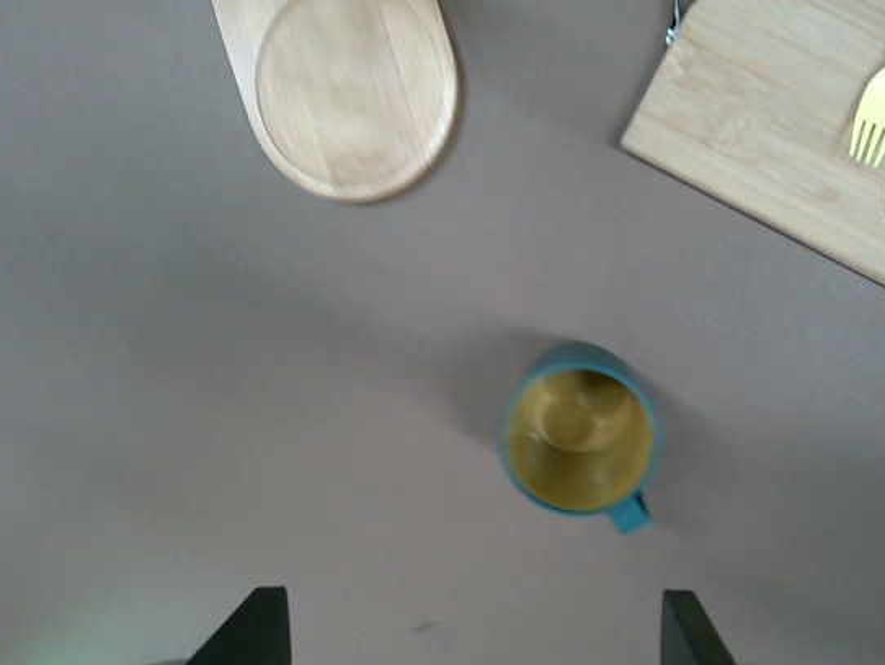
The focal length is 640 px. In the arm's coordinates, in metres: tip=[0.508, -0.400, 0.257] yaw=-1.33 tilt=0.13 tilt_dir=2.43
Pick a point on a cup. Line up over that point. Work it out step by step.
Cup: at (580, 427)
Spot straight below the gripper: (542, 413)
Gap right in the image ≈ 0.025 m
Gap up in the image ≈ -0.009 m
Image right, in the arm's axes = (cos(yaw), sin(yaw)) = (cos(-1.33), sin(-1.33)) = (0.238, -0.971)
Image up, in the arm's axes = (-sin(yaw), cos(yaw)) = (0.971, 0.238)
Move = gap right × image right + gap up × image up = 0.025 × (0.238, -0.971) + (-0.009) × (0.971, 0.238) = (-0.003, -0.026) m
New position = tip + move = (0.508, -0.400) + (-0.003, -0.026) = (0.505, -0.426) m
Distance to move = √((-0.003)² + (-0.026)²) = 0.026 m
Lined up to begin with (within 0.02 m)? 0.026 ≥ 0.02, so no
